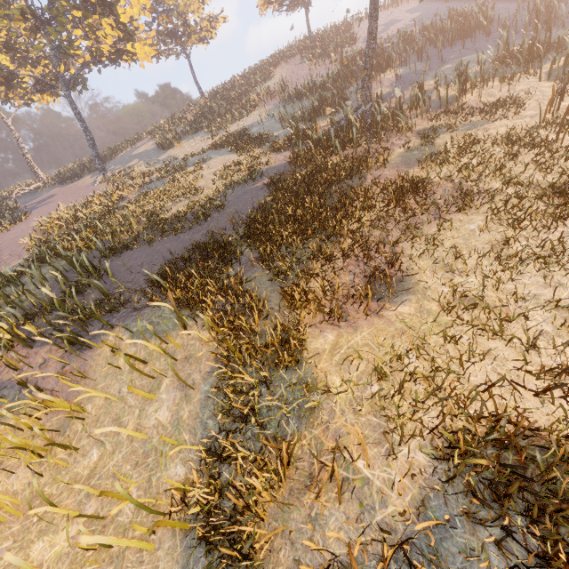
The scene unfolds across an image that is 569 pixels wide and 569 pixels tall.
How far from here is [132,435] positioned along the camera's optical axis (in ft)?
16.8

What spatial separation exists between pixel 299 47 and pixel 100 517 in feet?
146

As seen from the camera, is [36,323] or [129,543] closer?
[129,543]

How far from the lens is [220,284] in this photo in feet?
24.5

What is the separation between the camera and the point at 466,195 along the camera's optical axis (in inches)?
272

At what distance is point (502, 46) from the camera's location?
42.2ft

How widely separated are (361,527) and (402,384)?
1.62 meters

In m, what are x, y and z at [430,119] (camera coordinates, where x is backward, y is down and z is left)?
(-11.45, -6.63, -5.88)

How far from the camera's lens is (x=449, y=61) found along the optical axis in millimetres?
16078

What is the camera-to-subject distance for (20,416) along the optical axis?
653 centimetres

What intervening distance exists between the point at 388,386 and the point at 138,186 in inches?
854

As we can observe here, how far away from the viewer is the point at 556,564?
2197 millimetres

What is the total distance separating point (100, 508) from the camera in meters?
4.81

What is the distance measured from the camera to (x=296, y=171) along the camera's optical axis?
12.4m

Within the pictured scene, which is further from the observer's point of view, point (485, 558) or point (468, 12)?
point (468, 12)

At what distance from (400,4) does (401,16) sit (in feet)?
22.5

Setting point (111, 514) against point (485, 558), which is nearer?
point (485, 558)

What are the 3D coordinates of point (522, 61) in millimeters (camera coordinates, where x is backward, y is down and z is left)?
(-11273, -8825, -9424)

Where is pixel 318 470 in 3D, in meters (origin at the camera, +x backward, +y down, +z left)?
(-3.67, 2.40, -0.44)

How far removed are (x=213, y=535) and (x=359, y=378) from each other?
9.42 feet

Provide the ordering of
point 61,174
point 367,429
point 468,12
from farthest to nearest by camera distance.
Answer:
point 61,174 > point 468,12 > point 367,429

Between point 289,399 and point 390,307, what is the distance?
266cm

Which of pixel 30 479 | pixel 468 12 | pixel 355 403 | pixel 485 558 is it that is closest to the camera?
pixel 485 558
